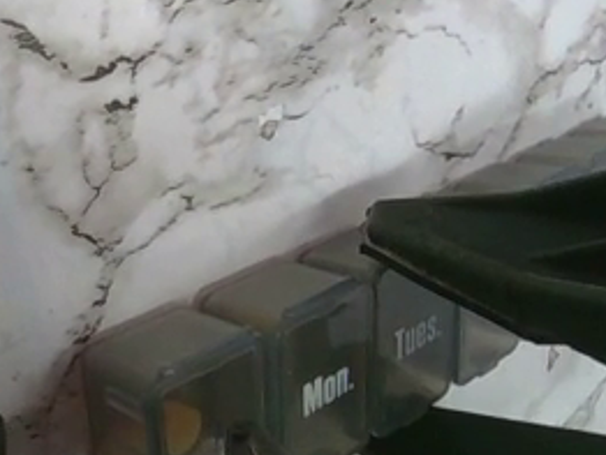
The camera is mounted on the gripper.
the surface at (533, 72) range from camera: 25.5 cm
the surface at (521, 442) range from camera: 20.3 cm
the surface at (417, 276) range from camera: 17.5 cm
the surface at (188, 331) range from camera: 15.6 cm
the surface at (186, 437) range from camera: 14.5 cm
